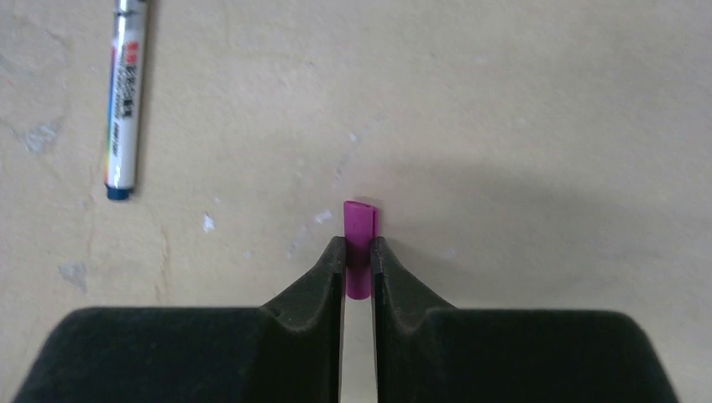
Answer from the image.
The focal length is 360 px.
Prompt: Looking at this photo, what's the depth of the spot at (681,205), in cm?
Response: Roughly 13.5 cm from the viewpoint.

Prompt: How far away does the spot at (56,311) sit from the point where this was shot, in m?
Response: Around 0.194 m.

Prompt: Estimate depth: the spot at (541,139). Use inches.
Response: Roughly 5.3 in.

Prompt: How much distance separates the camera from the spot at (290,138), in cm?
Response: It's about 14.8 cm away.

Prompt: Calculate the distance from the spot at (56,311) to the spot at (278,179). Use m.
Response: Just about 0.152 m.

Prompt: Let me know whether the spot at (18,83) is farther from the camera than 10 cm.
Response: yes

